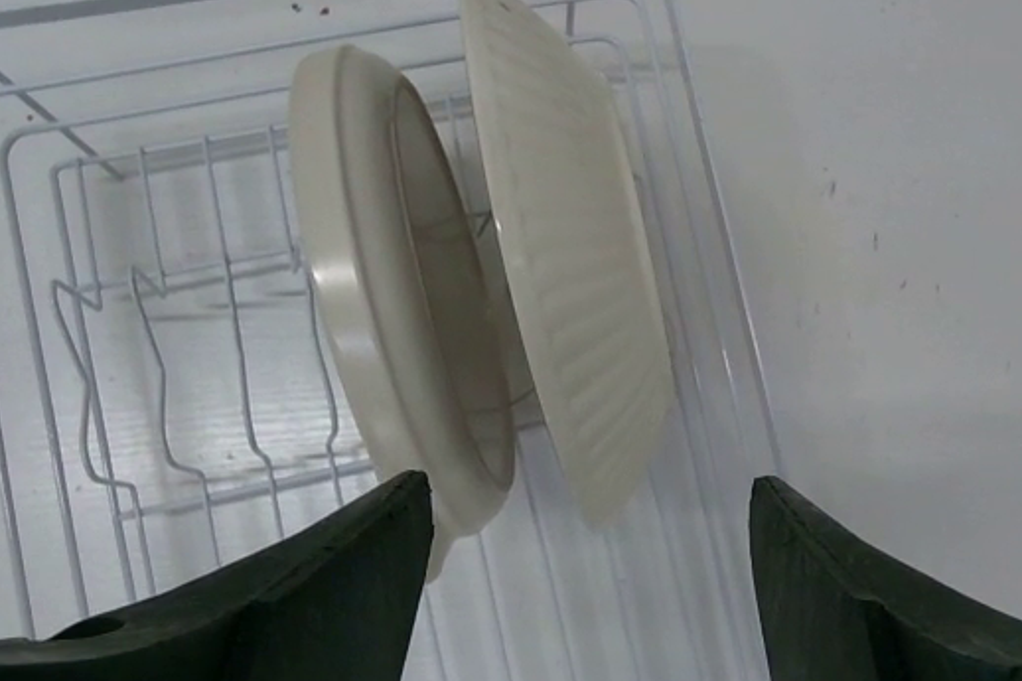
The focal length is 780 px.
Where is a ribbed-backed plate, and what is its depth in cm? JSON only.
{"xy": [549, 127], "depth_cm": 21.3}
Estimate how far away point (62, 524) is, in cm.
37.4
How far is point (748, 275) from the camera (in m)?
0.42
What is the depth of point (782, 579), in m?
0.12
